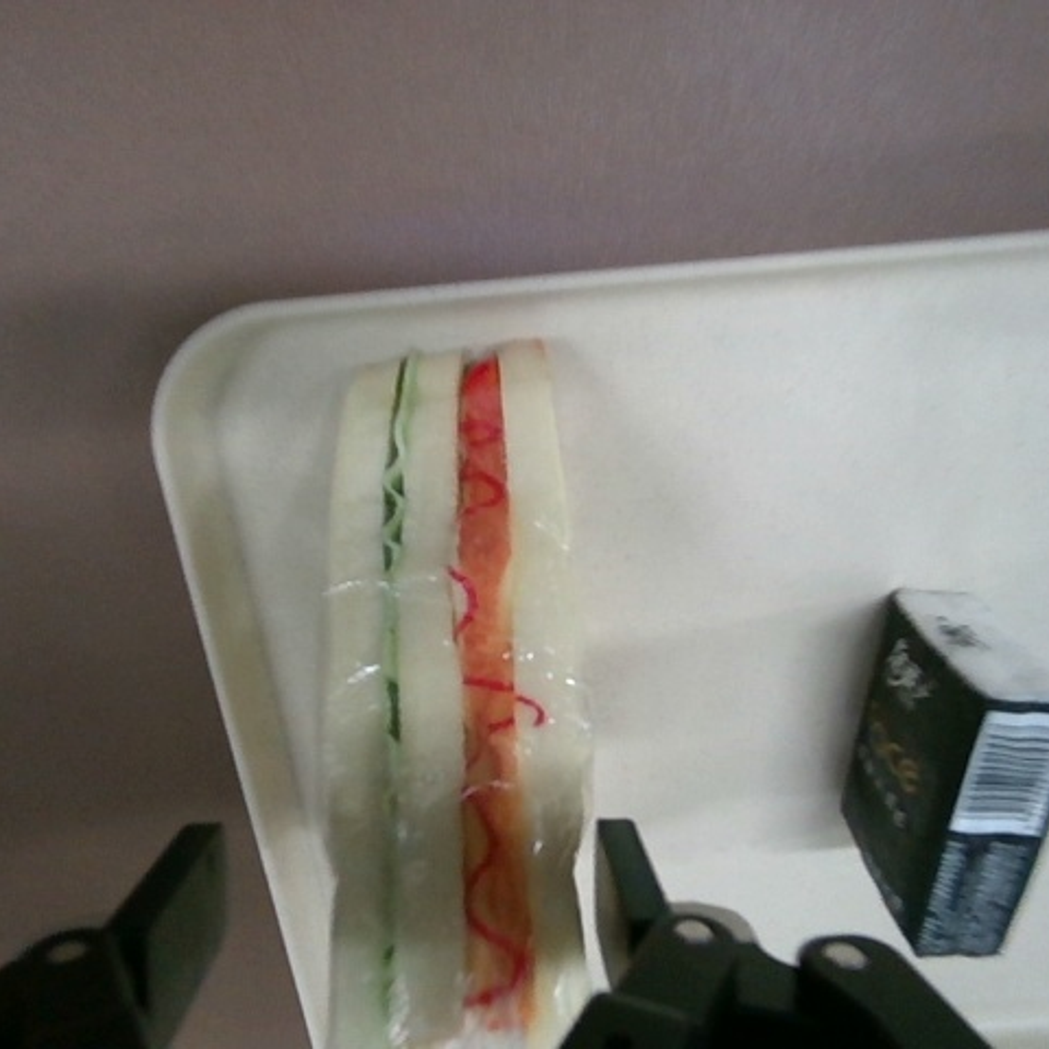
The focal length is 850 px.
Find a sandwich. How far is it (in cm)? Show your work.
Pixel: (460, 700)
Endpoints: (325, 697), (585, 695)
Apparent size = √((585 - 325)² + (697 - 695)²) = 260 px
Physical size ≈ 4.5 cm
Depth = focal length · physical size / apparent size = 850 · 4.5 / 260 = 14.7 cm
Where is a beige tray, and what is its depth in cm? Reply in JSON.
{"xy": [741, 438], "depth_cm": 21.1}
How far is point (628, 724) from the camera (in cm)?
23.9
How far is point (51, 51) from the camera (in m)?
0.183
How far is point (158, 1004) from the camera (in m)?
0.112
